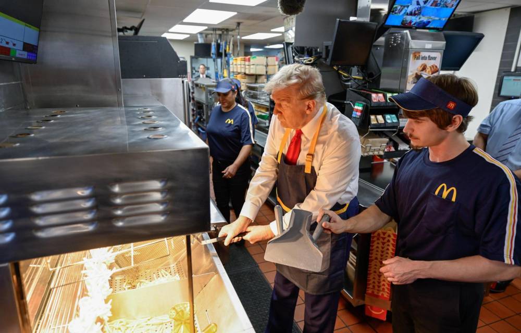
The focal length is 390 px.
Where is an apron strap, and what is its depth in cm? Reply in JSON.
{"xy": [314, 143], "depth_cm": 159.7}
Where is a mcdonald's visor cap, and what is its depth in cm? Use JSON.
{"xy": [430, 99], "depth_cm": 129.4}
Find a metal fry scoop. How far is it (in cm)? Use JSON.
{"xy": [296, 242], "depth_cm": 129.0}
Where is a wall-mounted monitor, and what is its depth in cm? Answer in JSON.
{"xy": [351, 42], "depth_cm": 248.1}
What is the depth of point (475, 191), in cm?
125.2
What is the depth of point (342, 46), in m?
2.481
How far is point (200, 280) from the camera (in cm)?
135.3
